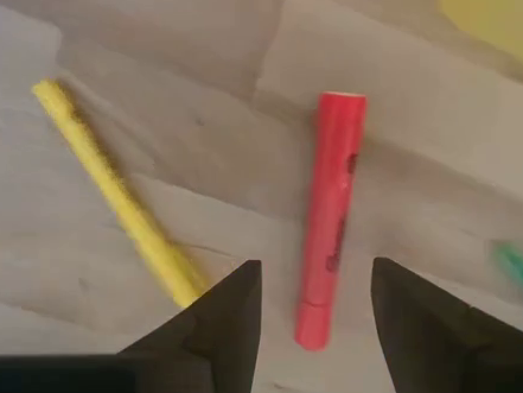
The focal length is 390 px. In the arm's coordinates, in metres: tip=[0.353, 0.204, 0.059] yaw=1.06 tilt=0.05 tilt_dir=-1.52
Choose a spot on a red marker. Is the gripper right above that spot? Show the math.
Red marker: at (330, 219)
Going straight down, the gripper lands at: (315, 204)
Error right in the picture ≈ 0.006 m
Error up in the picture ≈ -0.006 m
Picture right, in the arm's axes = (cos(yaw), sin(yaw)) = (cos(1.06), sin(1.06)) = (0.489, 0.872)
Picture up, in the arm's axes = (-sin(yaw), cos(yaw)) = (-0.872, 0.489)
Move = error right × picture right + error up × picture up = 0.006 × (0.489, 0.872) + (-0.006) × (-0.872, 0.489) = (0.008, 0.002) m
Target = tip + move = (0.353, 0.204) + (0.008, 0.002) = (0.361, 0.206) m
Length of the move = √(0.008² + 0.002²) = 0.008 m
Lined up (within 0.02 m)? 0.008 < 0.02, so yes
